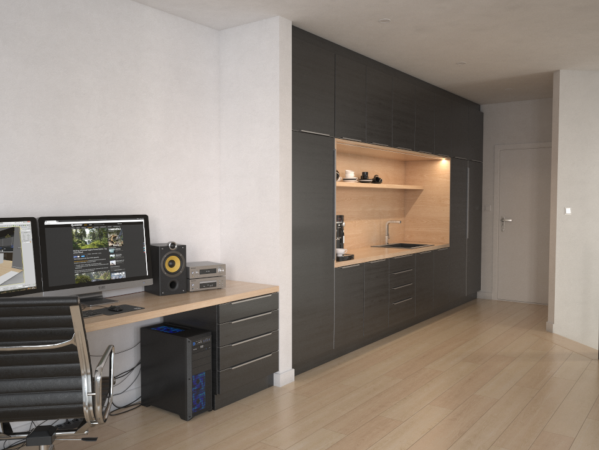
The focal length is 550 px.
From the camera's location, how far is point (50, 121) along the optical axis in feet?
10.6

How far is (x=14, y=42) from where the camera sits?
3042 mm

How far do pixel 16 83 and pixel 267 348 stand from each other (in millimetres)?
2323

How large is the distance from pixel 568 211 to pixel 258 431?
4089 mm

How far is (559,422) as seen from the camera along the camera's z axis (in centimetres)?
342

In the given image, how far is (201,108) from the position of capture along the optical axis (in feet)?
13.8

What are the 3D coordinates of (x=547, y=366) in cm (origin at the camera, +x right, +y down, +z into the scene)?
(205, 117, 457)

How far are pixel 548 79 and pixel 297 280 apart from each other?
3871 millimetres

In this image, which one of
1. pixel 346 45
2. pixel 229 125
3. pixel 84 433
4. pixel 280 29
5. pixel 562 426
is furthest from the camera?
pixel 346 45

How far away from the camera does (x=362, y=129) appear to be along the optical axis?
4.97m

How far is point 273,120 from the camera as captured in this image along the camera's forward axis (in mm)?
4026

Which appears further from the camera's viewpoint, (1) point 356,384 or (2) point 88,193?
(1) point 356,384

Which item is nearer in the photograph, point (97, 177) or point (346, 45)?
point (97, 177)

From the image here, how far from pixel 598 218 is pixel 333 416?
3.88m

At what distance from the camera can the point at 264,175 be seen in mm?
4096

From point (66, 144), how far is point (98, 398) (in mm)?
1660

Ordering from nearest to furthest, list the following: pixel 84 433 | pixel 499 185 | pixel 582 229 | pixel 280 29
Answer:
1. pixel 84 433
2. pixel 280 29
3. pixel 582 229
4. pixel 499 185

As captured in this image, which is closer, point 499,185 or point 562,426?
point 562,426

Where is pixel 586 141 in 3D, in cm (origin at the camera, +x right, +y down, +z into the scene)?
(296, -86, 570)

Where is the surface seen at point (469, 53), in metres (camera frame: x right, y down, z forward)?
(1.53, -1.55, 4.98)

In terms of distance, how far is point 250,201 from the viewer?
418cm

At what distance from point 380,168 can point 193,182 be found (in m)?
2.99

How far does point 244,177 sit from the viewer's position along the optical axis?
4.21 m
